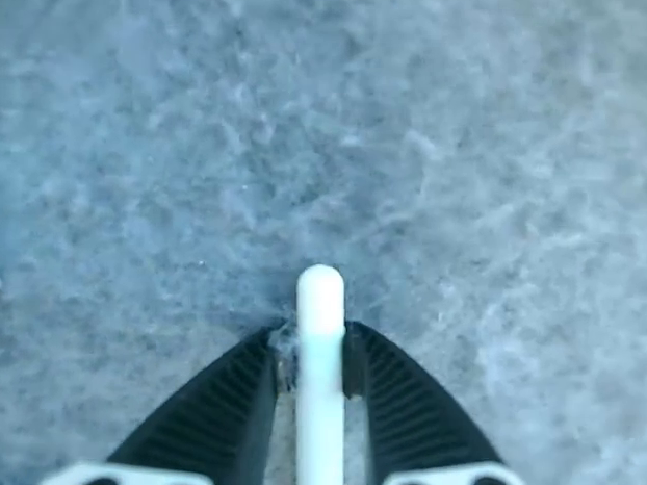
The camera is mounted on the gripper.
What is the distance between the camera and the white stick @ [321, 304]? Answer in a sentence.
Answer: It's roughly 12.9 centimeters from the lens.
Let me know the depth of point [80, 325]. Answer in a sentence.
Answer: I'd say 13.2 centimeters.
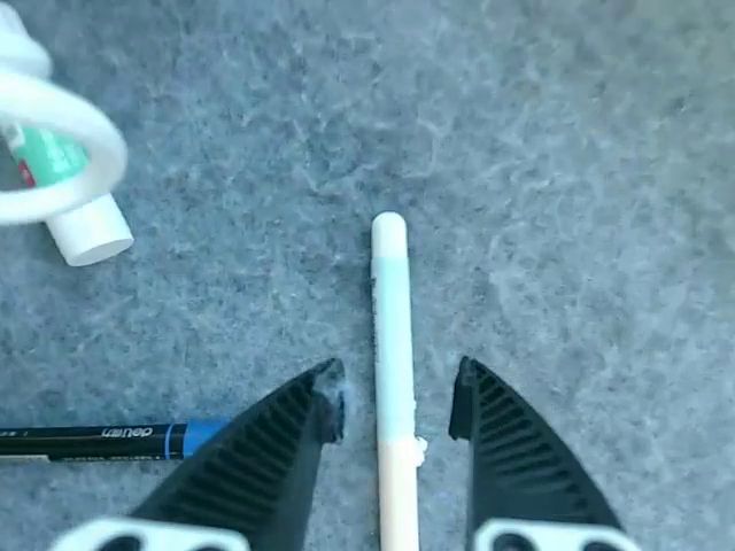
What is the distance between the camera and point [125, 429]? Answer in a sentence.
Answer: It's roughly 15.9 centimeters from the lens.
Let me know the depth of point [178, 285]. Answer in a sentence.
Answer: I'd say 16.9 centimeters.
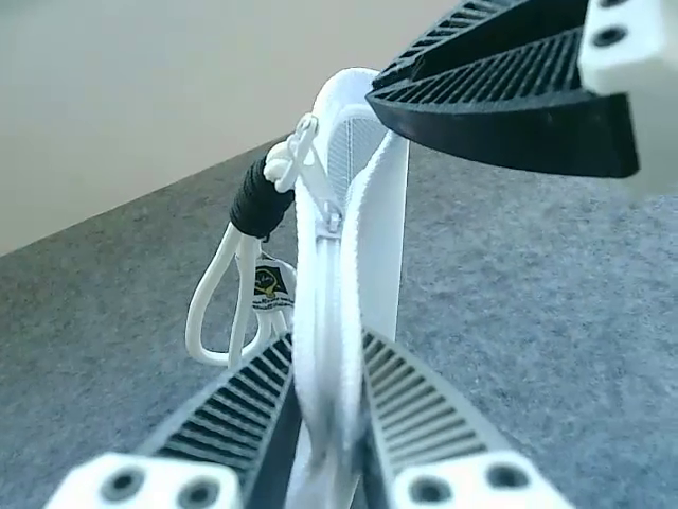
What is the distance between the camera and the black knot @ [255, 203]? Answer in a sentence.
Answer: It's roughly 14.2 centimeters from the lens.
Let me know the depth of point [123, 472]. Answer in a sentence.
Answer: I'd say 7.6 centimeters.
